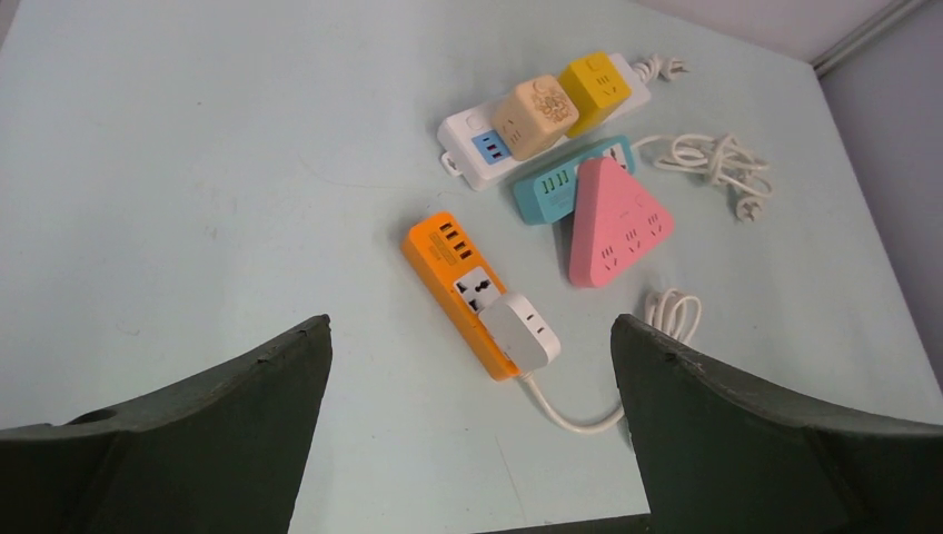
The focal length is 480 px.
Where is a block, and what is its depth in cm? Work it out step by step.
Position in the image: (532, 119)
Opposite edges: (501, 137), (566, 95)
Apparent size = sqrt((566 - 501)^2 + (137 - 95)^2) = 77 px
Actual size: about 7.5 cm
Depth = focal length * actual size / apparent size = 480 * 7.5 / 77 = 46.8 cm
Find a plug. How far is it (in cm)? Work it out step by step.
Position in the image: (522, 334)
Opposite edges: (495, 300), (546, 365)
Apparent size = sqrt((546 - 495)^2 + (365 - 300)^2) = 83 px
Actual size: about 6.4 cm
Depth = focal length * actual size / apparent size = 480 * 6.4 / 83 = 37.0 cm
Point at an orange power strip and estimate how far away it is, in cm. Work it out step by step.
Position in the image: (453, 269)
Opposite edges: (446, 314), (498, 277)
Apparent size = sqrt((498 - 446)^2 + (314 - 277)^2) = 64 px
Actual size: about 5.7 cm
Depth = focal length * actual size / apparent size = 480 * 5.7 / 64 = 42.8 cm
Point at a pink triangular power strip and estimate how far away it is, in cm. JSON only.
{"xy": [623, 223], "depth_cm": 50.0}
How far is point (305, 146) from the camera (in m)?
0.45
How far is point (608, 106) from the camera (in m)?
0.50
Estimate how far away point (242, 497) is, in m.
0.09
